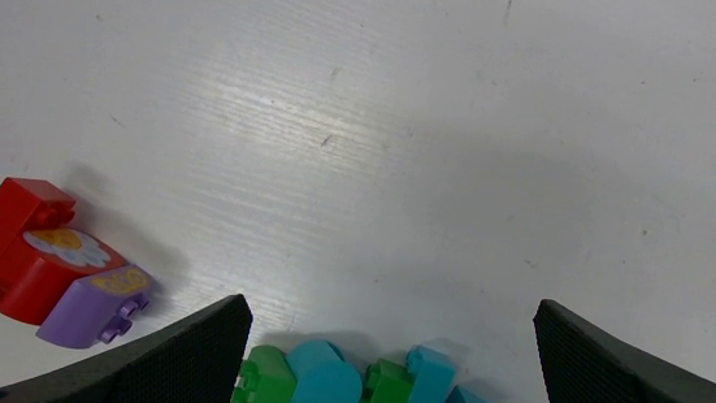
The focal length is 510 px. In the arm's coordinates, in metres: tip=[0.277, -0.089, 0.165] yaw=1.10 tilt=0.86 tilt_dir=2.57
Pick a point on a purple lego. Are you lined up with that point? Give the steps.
Purple lego: pixel (95, 307)
Where the gripper would land, going straight down: (373, 268)
Gap right in the picture ≈ -0.133 m
Gap up in the picture ≈ -0.015 m
Picture right, in the arm's axes = (cos(yaw), sin(yaw)) = (cos(1.10), sin(1.10)) = (0.454, 0.891)
Picture up, in the arm's axes = (-sin(yaw), cos(yaw)) = (-0.891, 0.454)
Move = gap right × picture right + gap up × picture up = -0.133 × (0.454, 0.891) + (-0.015) × (-0.891, 0.454) = (-0.047, -0.125) m
Goal = tip + move = (0.277, -0.089) + (-0.047, -0.125) = (0.230, -0.214) m
Distance to move = √((-0.047)² + (-0.125)²) = 0.134 m
Lined up (within 0.02 m)? 0.134 ≥ 0.02, so no
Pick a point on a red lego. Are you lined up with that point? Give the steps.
Red lego: pixel (29, 251)
Where the gripper would land, going straight down: (373, 268)
Gap right in the picture ≈ -0.160 m
Gap up in the picture ≈ 0.012 m
Picture right, in the arm's axes = (cos(yaw), sin(yaw)) = (cos(1.10), sin(1.10)) = (0.454, 0.891)
Picture up, in the arm's axes = (-sin(yaw), cos(yaw)) = (-0.891, 0.454)
Move = gap right × picture right + gap up × picture up = -0.160 × (0.454, 0.891) + 0.012 × (-0.891, 0.454) = (-0.083, -0.137) m
Goal = tip + move = (0.277, -0.089) + (-0.083, -0.137) = (0.194, -0.226) m
Distance to move = √((-0.083)² + (-0.137)²) = 0.160 m
Lined up (within 0.02 m)? 0.160 ≥ 0.02, so no
